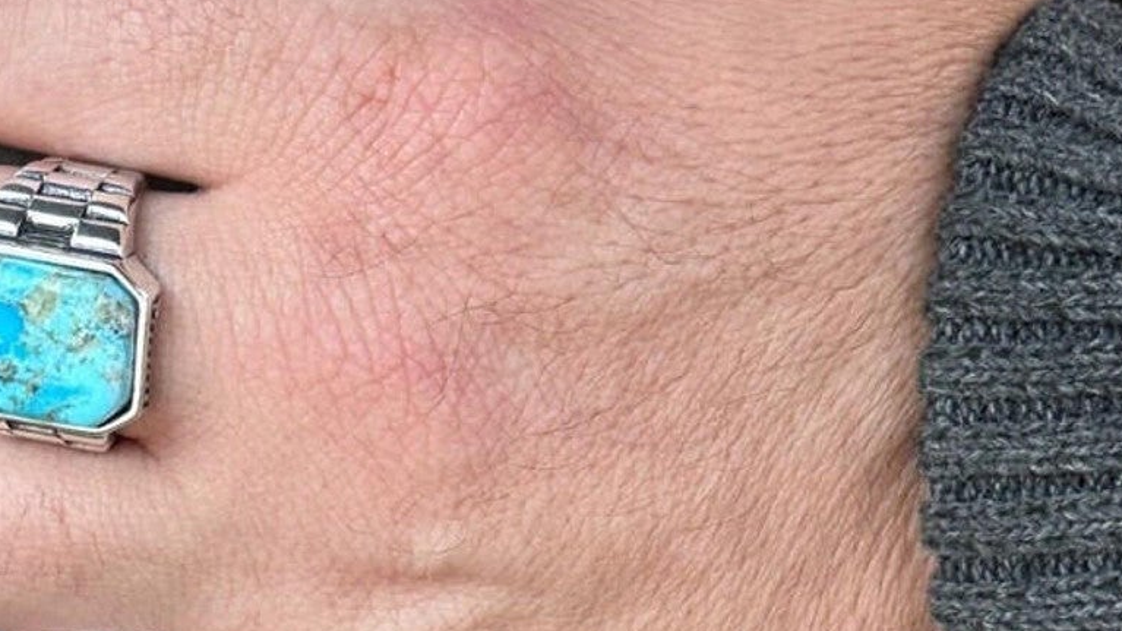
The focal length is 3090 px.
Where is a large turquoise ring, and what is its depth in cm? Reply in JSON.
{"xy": [41, 306], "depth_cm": 24.6}
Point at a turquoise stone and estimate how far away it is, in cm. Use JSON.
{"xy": [27, 337], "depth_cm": 24.9}
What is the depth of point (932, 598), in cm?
25.1
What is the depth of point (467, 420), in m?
0.251
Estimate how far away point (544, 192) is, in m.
0.250
